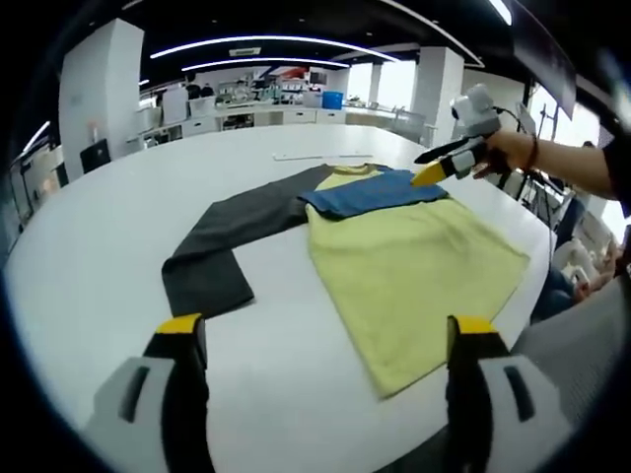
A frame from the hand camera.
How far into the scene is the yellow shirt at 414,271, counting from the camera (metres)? 0.230 metres from the camera.
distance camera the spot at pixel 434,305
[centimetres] 18.9 centimetres from the camera.
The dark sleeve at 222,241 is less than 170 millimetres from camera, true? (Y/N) N
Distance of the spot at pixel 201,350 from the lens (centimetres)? About 7.6 centimetres.
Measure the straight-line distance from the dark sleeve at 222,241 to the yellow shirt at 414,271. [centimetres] I get 24.1 centimetres.
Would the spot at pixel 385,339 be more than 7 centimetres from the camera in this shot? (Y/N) Y
